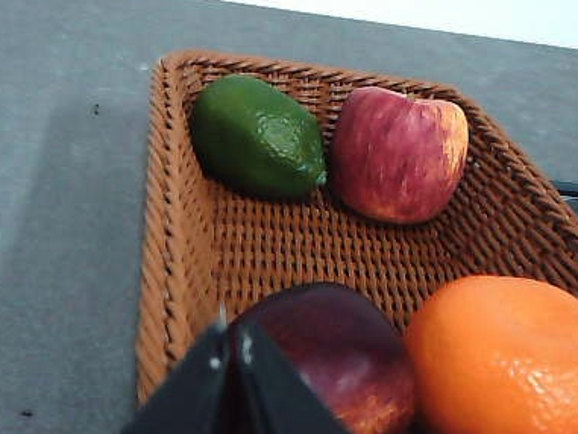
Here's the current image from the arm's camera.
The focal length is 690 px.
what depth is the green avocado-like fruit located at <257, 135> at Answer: 352 mm.
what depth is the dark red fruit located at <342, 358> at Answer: 206 mm.
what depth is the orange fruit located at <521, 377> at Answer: 216 mm.
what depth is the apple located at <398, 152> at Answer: 341 mm.
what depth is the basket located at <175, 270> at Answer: 230 mm.
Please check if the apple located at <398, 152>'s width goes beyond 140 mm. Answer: No.
